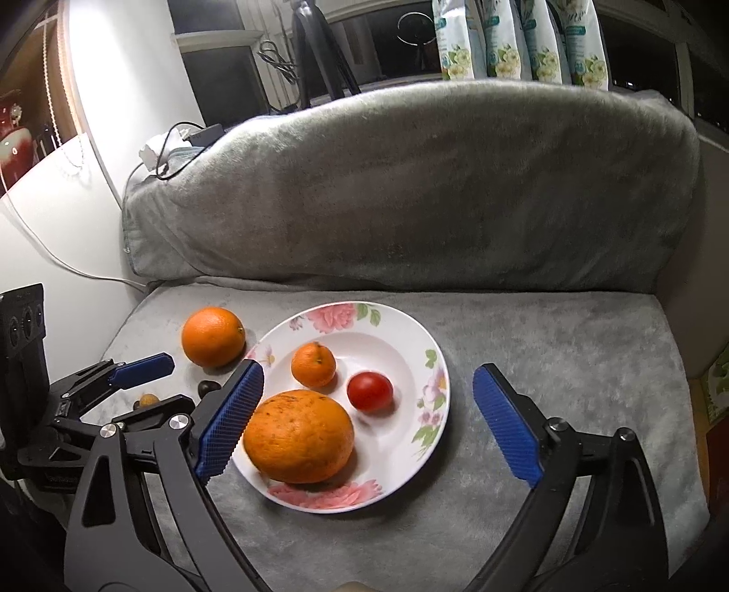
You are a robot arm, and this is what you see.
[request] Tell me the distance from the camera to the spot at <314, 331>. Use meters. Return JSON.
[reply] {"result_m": 0.256}
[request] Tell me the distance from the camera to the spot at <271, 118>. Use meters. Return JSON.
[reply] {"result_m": 0.242}
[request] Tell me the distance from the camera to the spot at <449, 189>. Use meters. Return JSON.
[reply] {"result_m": 0.216}
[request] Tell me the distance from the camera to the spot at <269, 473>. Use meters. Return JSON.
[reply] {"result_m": 0.131}
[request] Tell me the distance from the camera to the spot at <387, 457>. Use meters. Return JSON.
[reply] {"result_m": 0.161}
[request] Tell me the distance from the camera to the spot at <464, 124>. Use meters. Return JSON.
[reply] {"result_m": 0.176}
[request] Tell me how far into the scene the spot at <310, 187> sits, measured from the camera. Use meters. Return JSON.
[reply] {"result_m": 0.243}
